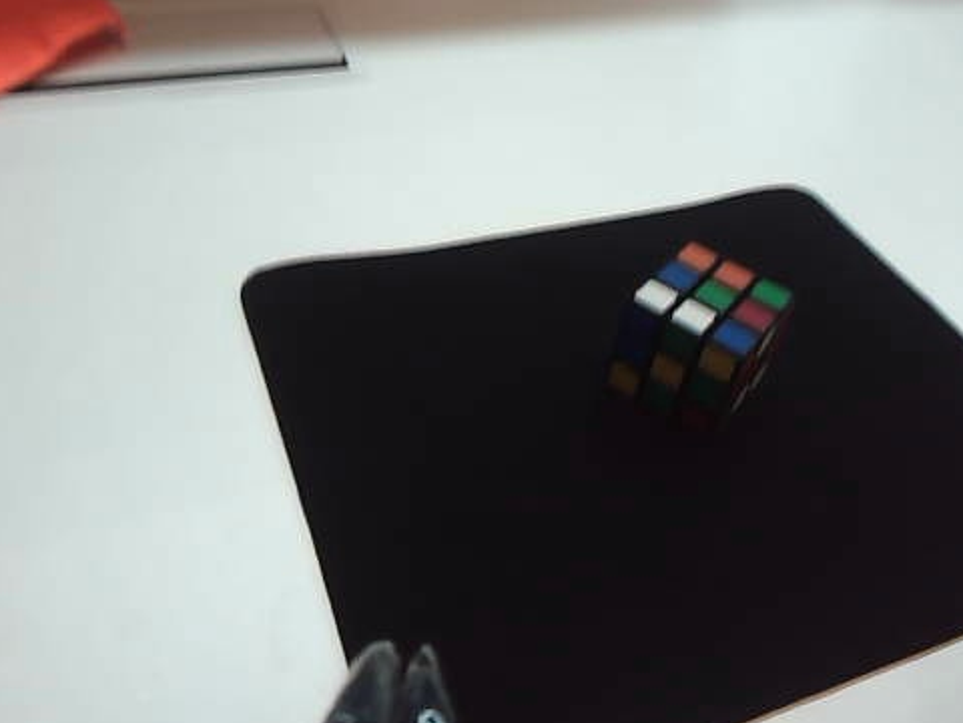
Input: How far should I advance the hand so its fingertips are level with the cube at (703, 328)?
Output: 28.0 cm
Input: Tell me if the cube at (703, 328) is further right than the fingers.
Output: yes
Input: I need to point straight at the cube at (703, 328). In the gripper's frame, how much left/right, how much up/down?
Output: 9.9 cm right, then 11.4 cm down
